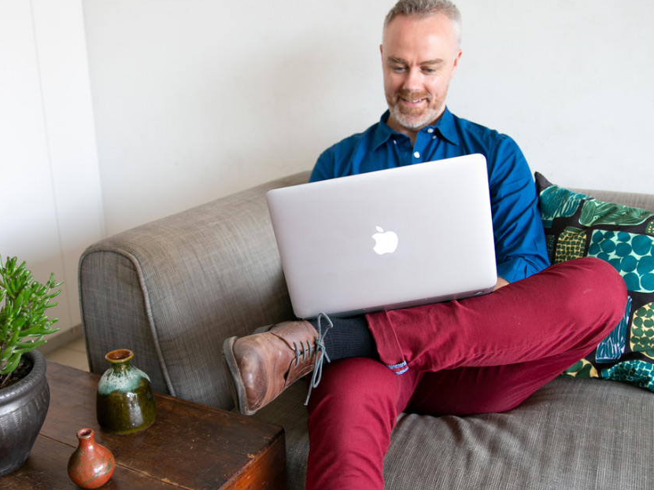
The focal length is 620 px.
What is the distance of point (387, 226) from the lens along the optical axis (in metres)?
1.09

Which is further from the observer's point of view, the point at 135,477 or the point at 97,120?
the point at 97,120

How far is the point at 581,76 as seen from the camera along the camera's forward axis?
1.72 m

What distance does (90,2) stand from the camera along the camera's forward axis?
237cm

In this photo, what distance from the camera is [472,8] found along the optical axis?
1778 millimetres

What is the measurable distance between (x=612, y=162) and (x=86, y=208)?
6.43 ft

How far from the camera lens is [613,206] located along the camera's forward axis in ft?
4.99

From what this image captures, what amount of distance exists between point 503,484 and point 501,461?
2.2 inches

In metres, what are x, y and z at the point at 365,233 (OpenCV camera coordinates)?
(0.07, -0.02, 1.09)

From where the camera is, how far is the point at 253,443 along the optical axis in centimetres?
108

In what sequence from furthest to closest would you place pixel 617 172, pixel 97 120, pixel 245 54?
pixel 97 120 → pixel 245 54 → pixel 617 172

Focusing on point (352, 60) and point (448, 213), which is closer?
point (448, 213)

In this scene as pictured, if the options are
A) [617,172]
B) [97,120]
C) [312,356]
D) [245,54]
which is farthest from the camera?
[97,120]

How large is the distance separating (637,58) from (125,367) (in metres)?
1.48

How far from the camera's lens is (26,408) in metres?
0.93

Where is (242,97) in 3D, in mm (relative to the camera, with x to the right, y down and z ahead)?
(-297, -518, 2157)

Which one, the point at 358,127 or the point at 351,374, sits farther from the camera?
the point at 358,127

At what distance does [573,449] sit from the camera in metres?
1.13

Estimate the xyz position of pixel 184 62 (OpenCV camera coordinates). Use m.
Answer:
(-0.52, -0.67, 2.23)

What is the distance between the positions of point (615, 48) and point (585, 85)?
0.38 feet

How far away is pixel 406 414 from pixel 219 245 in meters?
0.56

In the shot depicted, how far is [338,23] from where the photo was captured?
1.95m

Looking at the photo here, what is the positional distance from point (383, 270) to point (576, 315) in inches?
15.1
